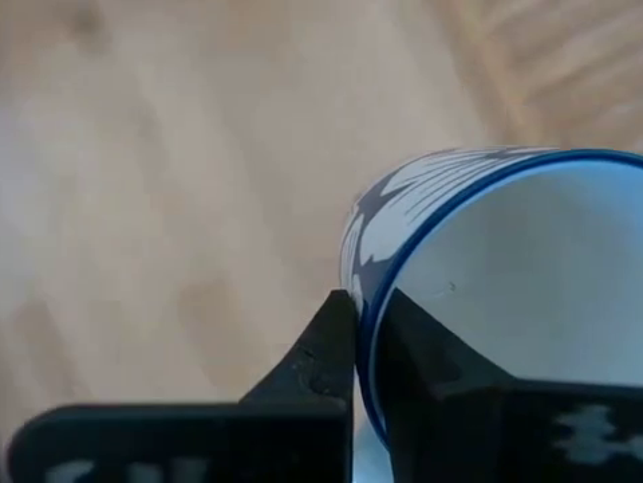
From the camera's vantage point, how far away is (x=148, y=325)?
31.6 cm

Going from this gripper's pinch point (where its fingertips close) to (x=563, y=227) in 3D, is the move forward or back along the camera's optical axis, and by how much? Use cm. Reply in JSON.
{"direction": "forward", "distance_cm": 2.3}

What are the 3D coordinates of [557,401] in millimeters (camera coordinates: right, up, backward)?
(20, -14, -38)

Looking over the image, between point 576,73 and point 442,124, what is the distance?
0.308 feet

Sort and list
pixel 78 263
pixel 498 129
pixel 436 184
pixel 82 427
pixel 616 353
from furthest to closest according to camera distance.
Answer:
pixel 78 263 → pixel 498 129 → pixel 616 353 → pixel 436 184 → pixel 82 427

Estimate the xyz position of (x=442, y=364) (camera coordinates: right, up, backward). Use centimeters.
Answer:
(1.9, -2.0, -7.0)

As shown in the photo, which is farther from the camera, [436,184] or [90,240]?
[90,240]

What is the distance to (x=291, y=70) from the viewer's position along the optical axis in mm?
308

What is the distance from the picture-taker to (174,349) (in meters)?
0.315

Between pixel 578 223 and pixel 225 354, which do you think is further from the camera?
pixel 225 354

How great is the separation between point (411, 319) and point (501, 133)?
0.242m

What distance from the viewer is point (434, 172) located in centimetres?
11.8

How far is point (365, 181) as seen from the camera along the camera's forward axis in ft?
1.001

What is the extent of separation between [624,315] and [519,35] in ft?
0.780

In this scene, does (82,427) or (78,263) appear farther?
(78,263)

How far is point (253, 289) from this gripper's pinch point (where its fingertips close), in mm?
210

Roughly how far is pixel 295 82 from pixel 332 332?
10.25 inches

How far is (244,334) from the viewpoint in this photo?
0.311m

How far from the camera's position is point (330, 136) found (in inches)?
12.06

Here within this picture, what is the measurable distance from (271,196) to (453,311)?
7.39 inches

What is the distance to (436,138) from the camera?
0.988ft

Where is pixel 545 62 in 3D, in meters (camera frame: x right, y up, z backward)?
(0.151, 0.121, -0.294)

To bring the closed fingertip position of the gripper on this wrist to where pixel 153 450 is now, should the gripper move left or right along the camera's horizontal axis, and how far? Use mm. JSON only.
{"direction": "left", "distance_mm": 22}

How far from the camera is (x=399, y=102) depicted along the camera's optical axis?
303 millimetres

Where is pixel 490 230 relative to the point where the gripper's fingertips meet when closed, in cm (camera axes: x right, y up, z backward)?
(4.8, 2.3, -3.6)

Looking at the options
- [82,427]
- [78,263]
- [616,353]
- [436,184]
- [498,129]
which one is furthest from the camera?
[78,263]
